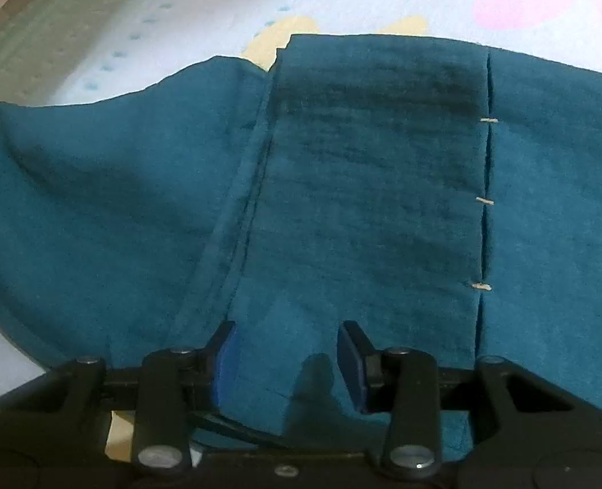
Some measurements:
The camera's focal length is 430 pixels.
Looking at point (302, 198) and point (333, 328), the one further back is point (302, 198).
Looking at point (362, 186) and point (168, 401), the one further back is point (362, 186).
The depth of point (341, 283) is 0.196 metres.
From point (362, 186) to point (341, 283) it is 0.050 metres.
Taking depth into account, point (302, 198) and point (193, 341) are 0.090 metres apart.
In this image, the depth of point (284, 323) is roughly 0.195 metres.
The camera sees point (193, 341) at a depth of 0.202 metres.
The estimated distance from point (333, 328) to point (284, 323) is 0.023 metres.
